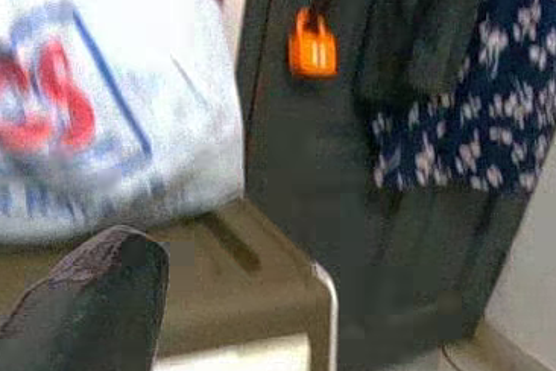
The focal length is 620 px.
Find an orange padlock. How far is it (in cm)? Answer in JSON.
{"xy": [310, 43], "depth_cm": 83.7}
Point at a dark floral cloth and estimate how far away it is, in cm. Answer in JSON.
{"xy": [483, 136], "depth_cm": 108.8}
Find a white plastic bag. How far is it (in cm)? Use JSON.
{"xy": [34, 78], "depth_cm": 33.8}
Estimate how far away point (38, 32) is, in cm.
33.6
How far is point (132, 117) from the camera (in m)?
0.380
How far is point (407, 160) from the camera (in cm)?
100.7
